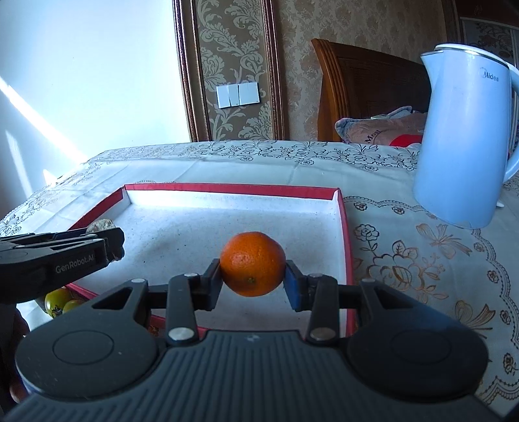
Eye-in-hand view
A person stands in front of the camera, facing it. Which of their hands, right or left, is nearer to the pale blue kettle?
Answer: left
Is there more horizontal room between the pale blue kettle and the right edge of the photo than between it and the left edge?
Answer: no
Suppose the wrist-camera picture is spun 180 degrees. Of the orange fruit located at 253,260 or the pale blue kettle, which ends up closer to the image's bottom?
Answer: the pale blue kettle
